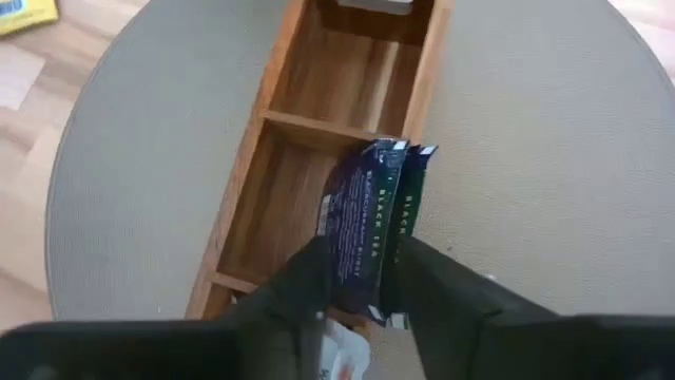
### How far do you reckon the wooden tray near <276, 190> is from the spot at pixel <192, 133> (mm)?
73mm

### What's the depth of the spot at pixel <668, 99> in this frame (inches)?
8in

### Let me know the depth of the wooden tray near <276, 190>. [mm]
192mm

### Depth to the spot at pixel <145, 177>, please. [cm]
22cm

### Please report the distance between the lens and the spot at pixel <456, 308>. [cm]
7cm

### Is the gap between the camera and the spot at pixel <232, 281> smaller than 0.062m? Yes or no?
no

